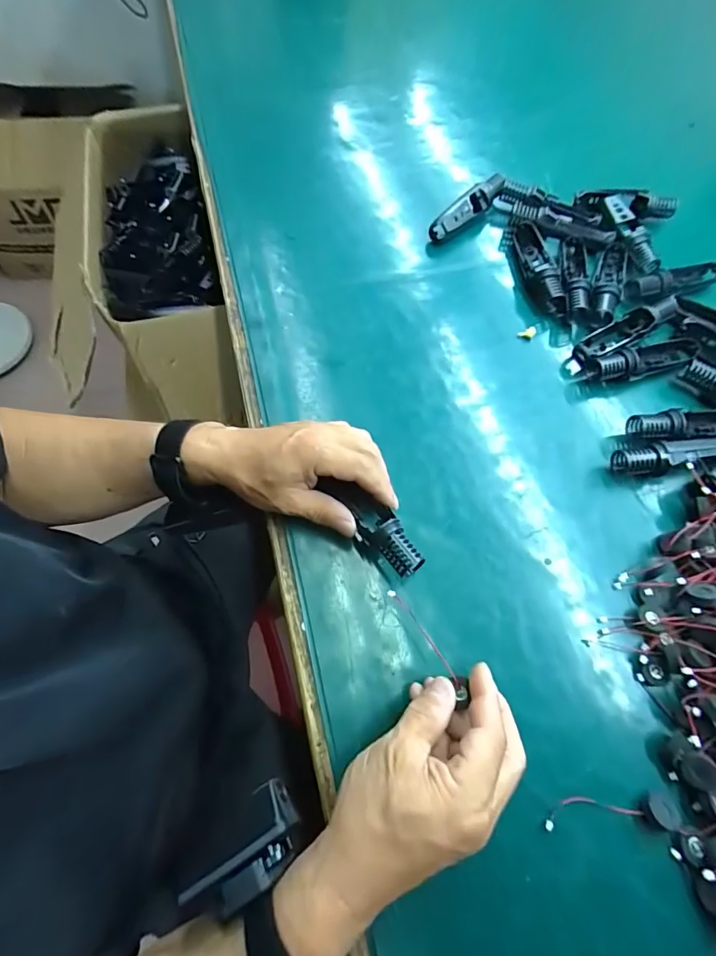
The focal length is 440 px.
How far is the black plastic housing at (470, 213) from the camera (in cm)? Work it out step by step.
Edges: (430, 241), (503, 177)
Physical size ≈ 11.6 cm
Size in the image = sqrt((503 - 430)^2 + (241 - 177)^2) = 97 px
Depth = focal length * physical size / size in the image = 440 * 11.6 / 97 = 52.6 cm
